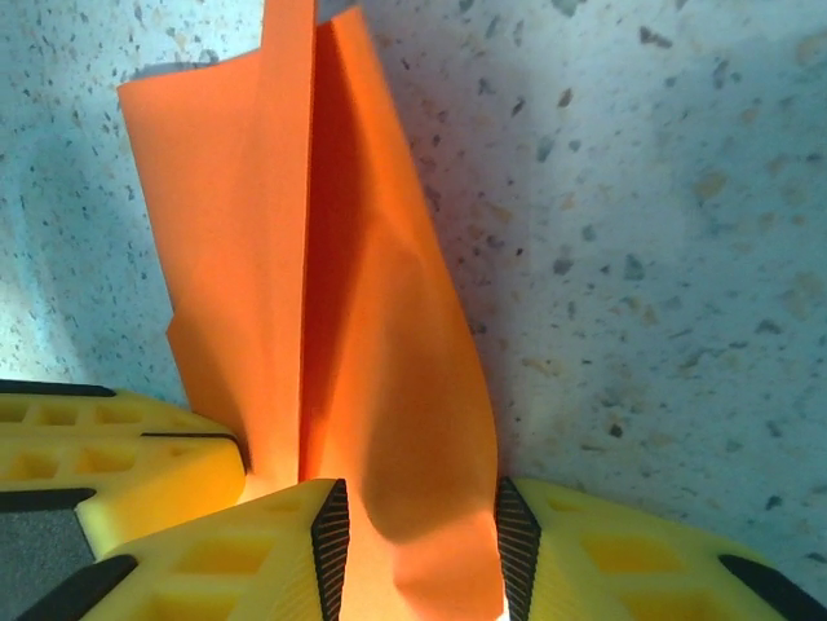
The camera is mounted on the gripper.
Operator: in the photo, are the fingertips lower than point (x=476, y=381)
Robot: Yes.
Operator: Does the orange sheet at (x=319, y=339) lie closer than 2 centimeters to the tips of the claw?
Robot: No.
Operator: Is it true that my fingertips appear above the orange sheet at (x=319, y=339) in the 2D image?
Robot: No.
